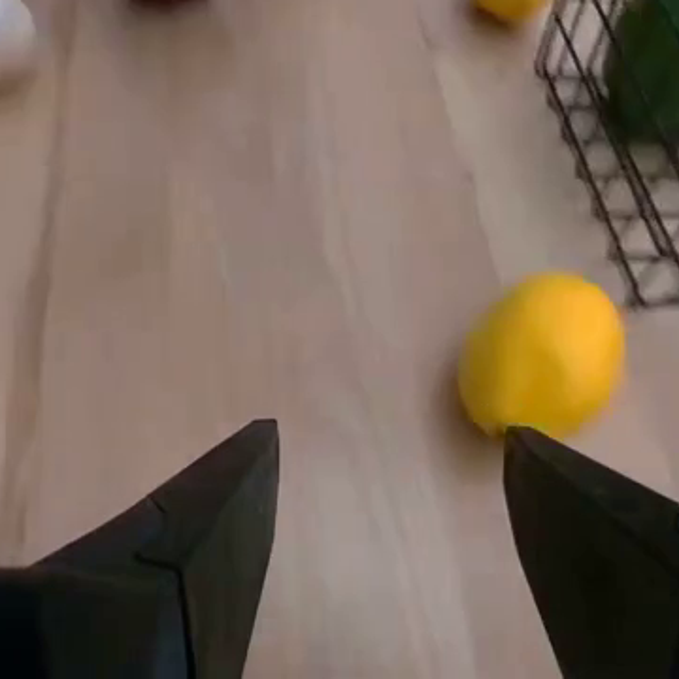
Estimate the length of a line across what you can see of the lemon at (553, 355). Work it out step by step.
Physical span ≈ 5.3 cm
Edges: (463, 355), (621, 355)
Span in the image = 621 − 463 = 158 px
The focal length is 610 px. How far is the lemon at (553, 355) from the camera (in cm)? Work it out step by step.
Distance from the camera = focal length × physical span ÷ span in the image = 610 × 5.3 ÷ 158 = 20.5 cm
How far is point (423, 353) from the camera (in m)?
0.25
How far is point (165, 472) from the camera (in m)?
0.21
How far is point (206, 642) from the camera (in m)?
0.07
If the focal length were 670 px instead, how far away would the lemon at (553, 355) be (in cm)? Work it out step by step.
Distance from the camera = focal length × physical span ÷ span in the image = 670 × 5.3 ÷ 158 = 22.5 cm
